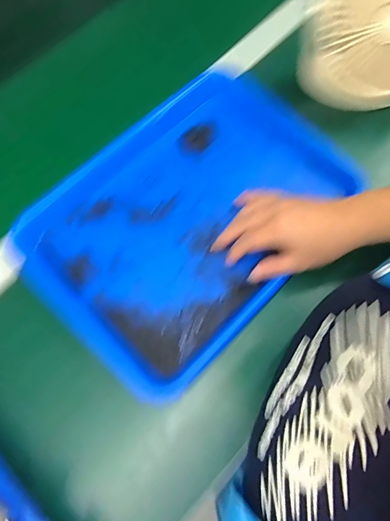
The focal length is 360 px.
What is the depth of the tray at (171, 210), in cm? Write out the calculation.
Edge pixels: (294, 110), (73, 332)
Actual span ≈ 35.2 cm
Span in pixels = √((294 - 73)² + (332 - 110)²) = 313 px
Distance = focal length · actual span / span in pixels = 360 · 35.2 / 313 = 40.5 cm
